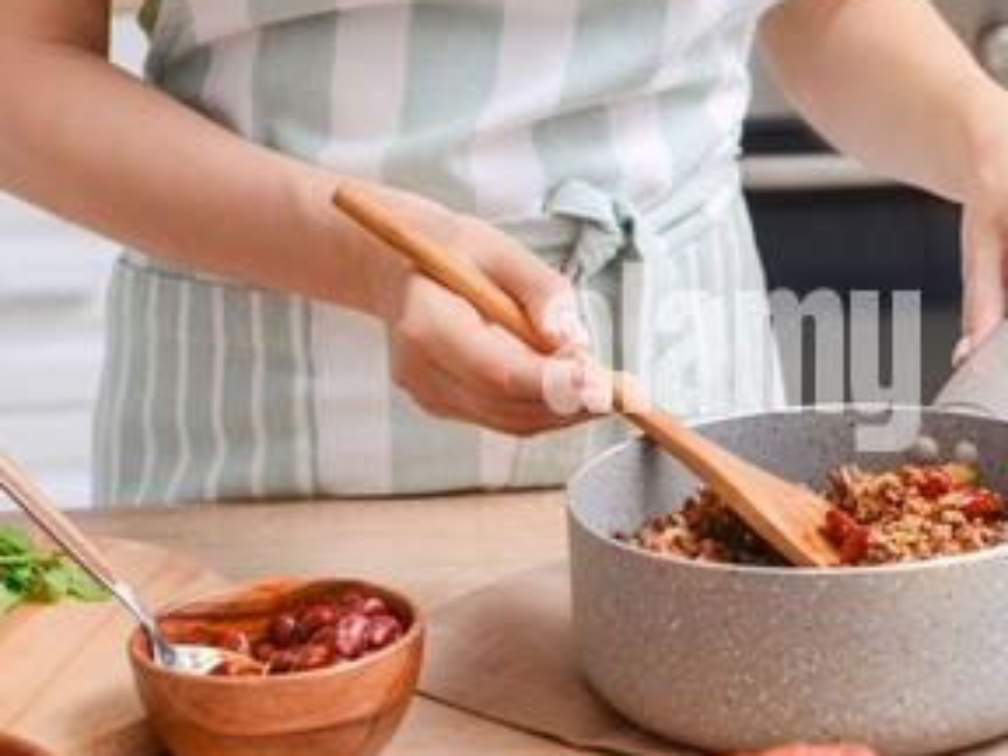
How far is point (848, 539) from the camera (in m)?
0.970
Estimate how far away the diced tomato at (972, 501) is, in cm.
102.4
